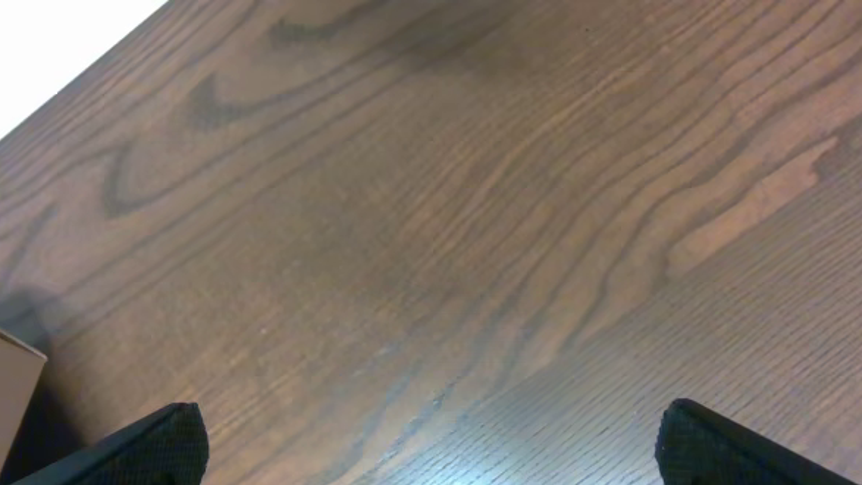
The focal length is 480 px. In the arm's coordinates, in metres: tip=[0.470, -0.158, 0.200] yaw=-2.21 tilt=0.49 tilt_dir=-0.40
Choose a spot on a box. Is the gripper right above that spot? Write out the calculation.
Box: at (3, 362)
Going straight down, the gripper lands at: (471, 333)
Gap right in the image: about -0.298 m
Gap up in the image: about -0.020 m
Image right, in the arm's axes = (cos(yaw), sin(yaw)) = (cos(-2.21), sin(-2.21)) = (-0.597, -0.803)
Image up, in the arm's axes = (-sin(yaw), cos(yaw)) = (0.803, -0.597)
Move = gap right * image right + gap up * image up = -0.298 * (-0.597, -0.803) + (-0.020) * (0.803, -0.597) = (0.162, 0.251) m
Target = tip + move = (0.470, -0.158) + (0.162, 0.251) = (0.632, 0.093) m
Length of the move = sqrt(0.162^2 + 0.251^2) = 0.299 m
Lined up (within 0.02 m)? 0.299 >= 0.02, so no
